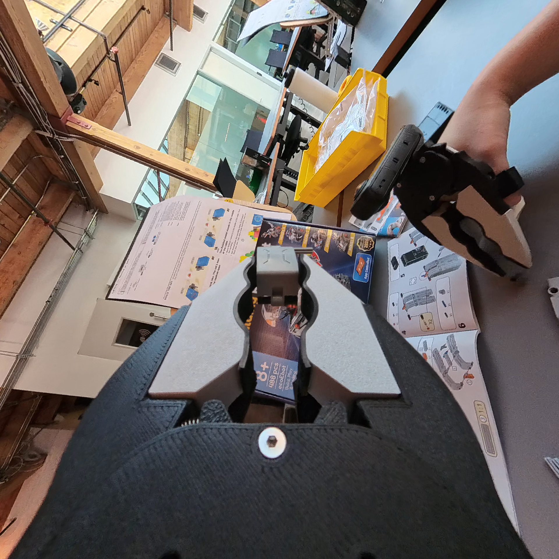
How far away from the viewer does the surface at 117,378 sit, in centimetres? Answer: 6.7 cm.
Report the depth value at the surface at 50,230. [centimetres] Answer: 344.6 cm.
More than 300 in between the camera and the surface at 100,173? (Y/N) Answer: N.
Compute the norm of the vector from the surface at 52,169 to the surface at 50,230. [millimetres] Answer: 865 mm.
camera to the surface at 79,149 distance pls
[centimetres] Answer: 301.9 cm.
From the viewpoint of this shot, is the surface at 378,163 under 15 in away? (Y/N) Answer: N.
